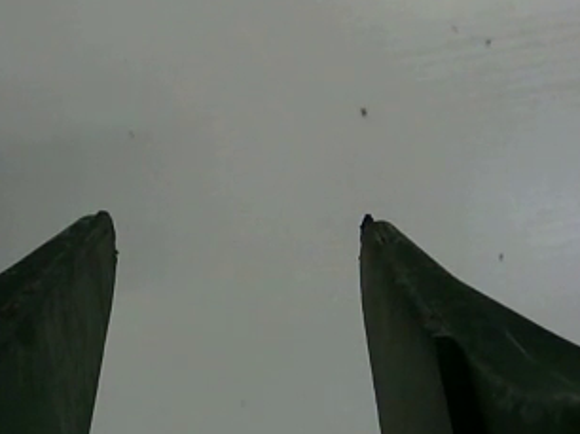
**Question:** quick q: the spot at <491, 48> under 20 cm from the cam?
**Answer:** nope

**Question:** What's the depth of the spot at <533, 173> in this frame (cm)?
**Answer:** Roughly 32.4 cm.

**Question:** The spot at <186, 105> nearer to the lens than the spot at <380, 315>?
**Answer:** nope

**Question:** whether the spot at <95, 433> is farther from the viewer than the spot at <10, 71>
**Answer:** yep

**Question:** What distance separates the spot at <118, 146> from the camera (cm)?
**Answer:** That's 30.7 cm.

